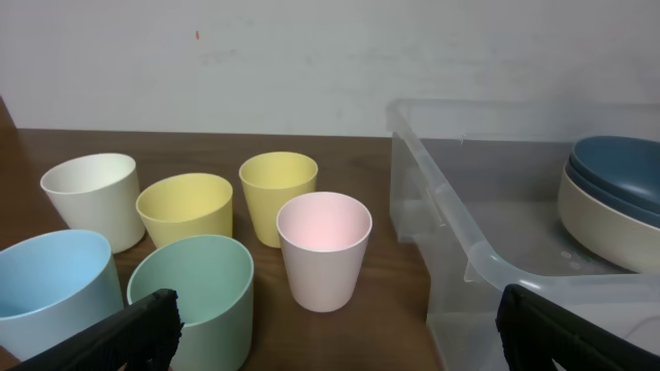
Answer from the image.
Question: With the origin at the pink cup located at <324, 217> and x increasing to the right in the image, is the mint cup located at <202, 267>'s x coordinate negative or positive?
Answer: Negative.

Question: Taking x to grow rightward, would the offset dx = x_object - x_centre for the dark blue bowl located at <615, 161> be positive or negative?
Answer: Positive.

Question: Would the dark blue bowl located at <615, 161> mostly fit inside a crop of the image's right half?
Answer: Yes.

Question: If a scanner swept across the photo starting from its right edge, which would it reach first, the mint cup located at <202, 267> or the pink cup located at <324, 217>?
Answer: The pink cup.

